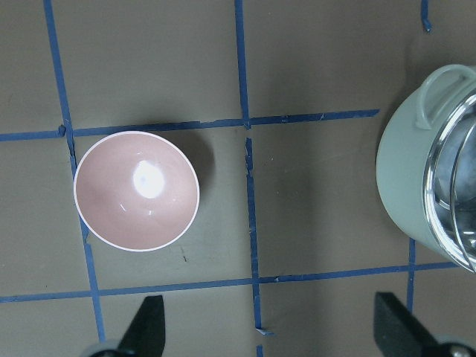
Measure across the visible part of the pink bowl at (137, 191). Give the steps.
Actual size: about 14.6 cm
Opposite edges: (136, 132), (136, 251)
Size in pixels = 251 - 132 = 119 px
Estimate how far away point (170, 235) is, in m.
0.433
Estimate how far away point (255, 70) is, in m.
0.453
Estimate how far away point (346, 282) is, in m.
0.521
